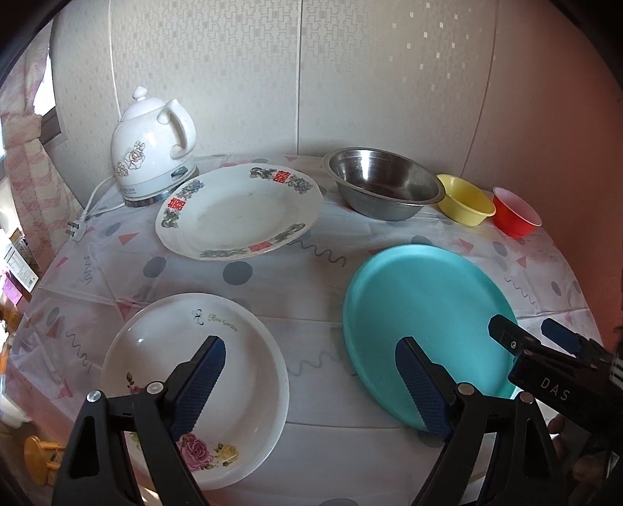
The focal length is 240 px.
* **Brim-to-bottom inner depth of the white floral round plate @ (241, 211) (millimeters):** 30 millimeters
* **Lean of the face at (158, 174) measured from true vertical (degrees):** 1 degree
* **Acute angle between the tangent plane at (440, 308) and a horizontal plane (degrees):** 1 degree
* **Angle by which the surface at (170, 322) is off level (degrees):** 52 degrees
